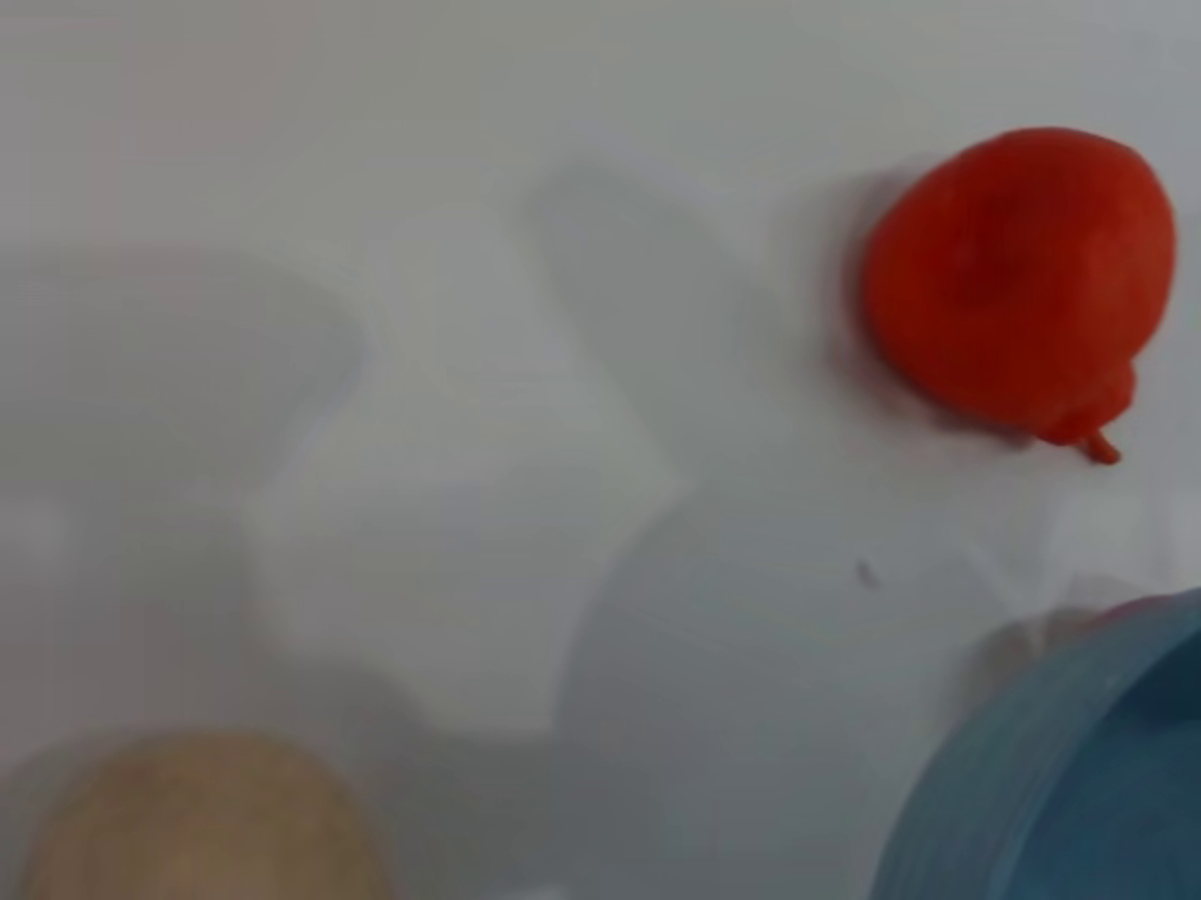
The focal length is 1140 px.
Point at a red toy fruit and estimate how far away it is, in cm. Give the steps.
Location: (1018, 280)
Edge pixels: (871, 231), (1160, 317)
Span in the image = √((1160 - 871)² + (317 - 231)²) = 302 px
Actual span ≈ 7.7 cm
Distance = focal length · actual span / span in the image = 1140 · 7.7 / 302 = 29.1 cm
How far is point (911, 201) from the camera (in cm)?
31.7
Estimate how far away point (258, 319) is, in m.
0.252
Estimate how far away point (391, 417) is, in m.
0.258
